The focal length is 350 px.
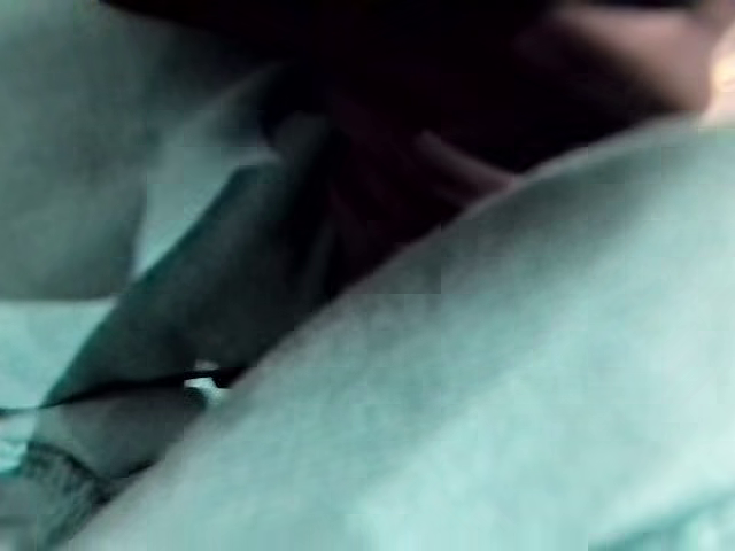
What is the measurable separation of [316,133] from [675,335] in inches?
3.17

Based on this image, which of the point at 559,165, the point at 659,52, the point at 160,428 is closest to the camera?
the point at 659,52

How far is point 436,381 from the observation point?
0.166ft

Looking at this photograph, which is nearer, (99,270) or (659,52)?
(659,52)

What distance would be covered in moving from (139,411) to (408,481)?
0.086m

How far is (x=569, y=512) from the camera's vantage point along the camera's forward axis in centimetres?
6.1

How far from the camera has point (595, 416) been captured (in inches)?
1.77

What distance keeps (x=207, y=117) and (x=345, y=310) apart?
58 millimetres

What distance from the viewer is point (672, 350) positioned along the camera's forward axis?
2.40 inches

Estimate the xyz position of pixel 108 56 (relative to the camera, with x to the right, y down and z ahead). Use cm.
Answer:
(-5.7, -4.9, 7.3)

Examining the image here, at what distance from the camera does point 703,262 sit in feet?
0.204

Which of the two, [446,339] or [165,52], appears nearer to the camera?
[446,339]

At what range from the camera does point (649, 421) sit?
6.1cm

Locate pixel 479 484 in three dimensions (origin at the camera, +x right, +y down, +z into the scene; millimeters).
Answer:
(14, 26, 46)

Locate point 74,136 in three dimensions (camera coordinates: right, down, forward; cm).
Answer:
(-6.9, -3.4, 7.9)

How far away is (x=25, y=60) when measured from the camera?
0.234 ft

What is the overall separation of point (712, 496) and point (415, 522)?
0.053 m

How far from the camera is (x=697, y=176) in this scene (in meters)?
0.063

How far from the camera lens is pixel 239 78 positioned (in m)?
0.076

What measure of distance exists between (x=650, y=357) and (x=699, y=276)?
0.057 feet

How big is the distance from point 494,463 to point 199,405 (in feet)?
0.291

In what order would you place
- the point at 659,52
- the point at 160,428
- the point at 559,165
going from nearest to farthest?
the point at 659,52 → the point at 559,165 → the point at 160,428

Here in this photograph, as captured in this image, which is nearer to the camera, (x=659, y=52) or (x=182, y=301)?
(x=659, y=52)
